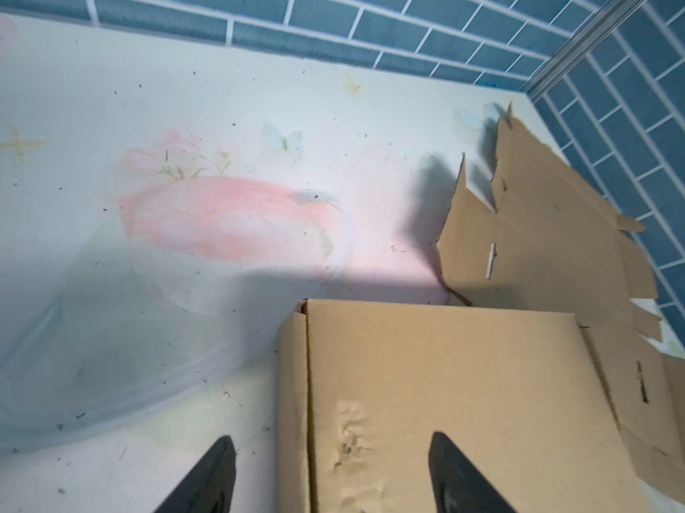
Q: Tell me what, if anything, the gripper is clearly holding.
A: The gripper's dark fingers are apart and are not clearly holding anything, though a brown cardboard box is in view between them.
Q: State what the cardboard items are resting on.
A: They are resting on a white surface with faded pink, green and grey markings.
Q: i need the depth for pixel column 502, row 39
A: 53.4 centimetres
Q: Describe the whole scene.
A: A brown cardboard box with a scuffed patch sits on a white surface with faded pastel markings, with a piece of cut, opened-out cardboard beside it on the right. Blue brick-patterned walls with pale lines meet at a corner behind them. Two dark gripper fingertips show at the bottom edge.
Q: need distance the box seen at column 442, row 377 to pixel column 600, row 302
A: 39.5 centimetres
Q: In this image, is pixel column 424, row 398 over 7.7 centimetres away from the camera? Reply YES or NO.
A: YES
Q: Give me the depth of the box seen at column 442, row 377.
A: 19.2 centimetres
